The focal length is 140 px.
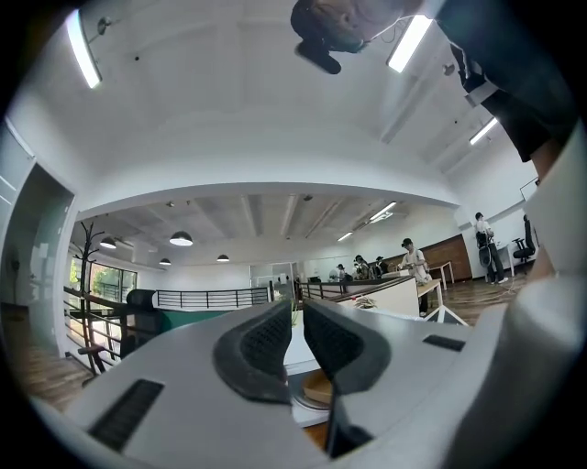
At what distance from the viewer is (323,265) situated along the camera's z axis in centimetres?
585.1

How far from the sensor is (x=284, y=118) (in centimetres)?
174.6

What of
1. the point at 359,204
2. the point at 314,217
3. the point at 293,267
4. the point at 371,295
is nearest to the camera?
the point at 371,295

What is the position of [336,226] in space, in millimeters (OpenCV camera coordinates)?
(1804, -307, 5846)

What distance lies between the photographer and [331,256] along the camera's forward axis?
5887 millimetres

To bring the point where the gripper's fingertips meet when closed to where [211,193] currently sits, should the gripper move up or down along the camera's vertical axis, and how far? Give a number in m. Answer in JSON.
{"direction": "up", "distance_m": 0.474}

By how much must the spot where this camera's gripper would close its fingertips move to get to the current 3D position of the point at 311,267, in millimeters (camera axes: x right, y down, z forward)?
(730, 1447, 5810)

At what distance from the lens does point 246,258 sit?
5555mm

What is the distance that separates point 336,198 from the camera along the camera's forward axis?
4135 mm

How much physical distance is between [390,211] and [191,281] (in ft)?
26.73

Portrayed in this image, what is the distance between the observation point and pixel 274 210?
15.077 feet

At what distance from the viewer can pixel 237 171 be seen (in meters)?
1.28

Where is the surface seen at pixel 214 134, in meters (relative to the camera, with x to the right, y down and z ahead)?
(-1.062, -1.322, 1.444)

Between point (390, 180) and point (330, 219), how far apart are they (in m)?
3.54

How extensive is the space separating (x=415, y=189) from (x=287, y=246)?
5.03m

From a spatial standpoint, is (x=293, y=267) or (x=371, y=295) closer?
(x=371, y=295)

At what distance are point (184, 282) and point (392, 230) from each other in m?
8.81

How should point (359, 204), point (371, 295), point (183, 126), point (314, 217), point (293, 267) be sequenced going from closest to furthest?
point (371, 295)
point (183, 126)
point (359, 204)
point (314, 217)
point (293, 267)

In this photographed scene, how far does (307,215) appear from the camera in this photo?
506.1 centimetres

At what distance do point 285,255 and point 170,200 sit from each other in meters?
5.00

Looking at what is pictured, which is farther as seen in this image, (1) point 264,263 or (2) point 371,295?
(1) point 264,263

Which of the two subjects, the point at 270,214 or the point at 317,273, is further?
the point at 317,273

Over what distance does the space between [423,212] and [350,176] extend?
413.1 cm

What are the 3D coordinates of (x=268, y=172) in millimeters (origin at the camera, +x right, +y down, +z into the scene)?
(-268, -628, 1336)

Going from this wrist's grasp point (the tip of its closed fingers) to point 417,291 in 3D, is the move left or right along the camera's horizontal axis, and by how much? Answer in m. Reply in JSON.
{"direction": "right", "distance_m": 1.329}

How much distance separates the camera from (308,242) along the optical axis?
6.22 meters

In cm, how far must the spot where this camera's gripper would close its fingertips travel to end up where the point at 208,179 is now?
150.4
